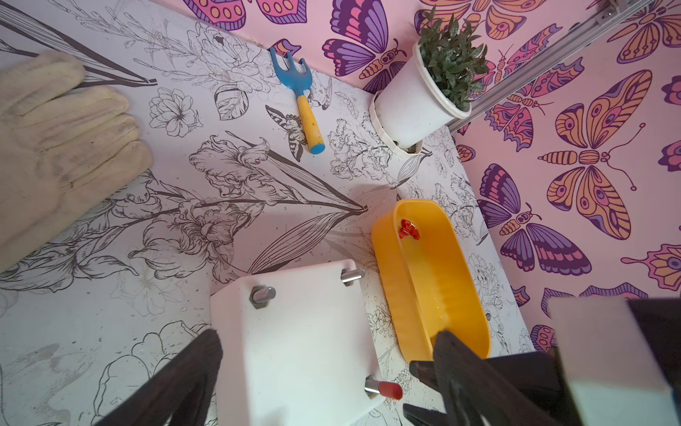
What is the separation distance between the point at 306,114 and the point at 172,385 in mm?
381

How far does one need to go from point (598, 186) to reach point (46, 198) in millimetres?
924

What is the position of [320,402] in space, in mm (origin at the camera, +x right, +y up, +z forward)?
(-6, -124, 163)

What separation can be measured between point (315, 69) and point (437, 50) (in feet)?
0.785

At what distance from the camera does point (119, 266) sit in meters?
0.212

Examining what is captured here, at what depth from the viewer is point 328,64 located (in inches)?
20.22

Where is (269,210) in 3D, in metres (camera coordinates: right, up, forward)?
(-0.079, -0.002, 0.315)

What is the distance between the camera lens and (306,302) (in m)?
0.182

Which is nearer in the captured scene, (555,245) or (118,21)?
(118,21)

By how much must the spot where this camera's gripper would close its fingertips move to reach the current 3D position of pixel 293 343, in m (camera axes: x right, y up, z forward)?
(-0.025, -0.037, 0.071)

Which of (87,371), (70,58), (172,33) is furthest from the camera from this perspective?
(172,33)

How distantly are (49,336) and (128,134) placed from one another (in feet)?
0.560

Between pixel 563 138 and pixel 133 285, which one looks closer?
pixel 133 285

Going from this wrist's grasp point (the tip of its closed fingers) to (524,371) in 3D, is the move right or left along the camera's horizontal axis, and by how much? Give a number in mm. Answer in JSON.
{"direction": "right", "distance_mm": 110}

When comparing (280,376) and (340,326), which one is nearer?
(280,376)

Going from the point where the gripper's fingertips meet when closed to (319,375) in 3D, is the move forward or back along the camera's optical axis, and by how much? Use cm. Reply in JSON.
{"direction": "forward", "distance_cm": 7.3}

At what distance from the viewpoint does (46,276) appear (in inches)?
7.34

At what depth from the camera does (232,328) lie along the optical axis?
0.163 metres

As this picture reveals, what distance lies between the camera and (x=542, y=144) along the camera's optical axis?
62.9 centimetres

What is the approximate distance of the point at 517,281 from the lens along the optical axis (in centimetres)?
67.0

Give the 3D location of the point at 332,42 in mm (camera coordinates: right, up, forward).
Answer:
(8, 309, 473)

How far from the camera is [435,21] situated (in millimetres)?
468

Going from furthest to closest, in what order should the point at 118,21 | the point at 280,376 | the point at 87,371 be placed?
the point at 118,21
the point at 87,371
the point at 280,376

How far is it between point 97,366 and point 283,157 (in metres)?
0.279

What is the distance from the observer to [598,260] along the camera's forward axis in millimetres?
547

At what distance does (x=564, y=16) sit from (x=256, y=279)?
817 mm

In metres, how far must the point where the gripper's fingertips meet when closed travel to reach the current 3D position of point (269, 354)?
0.081
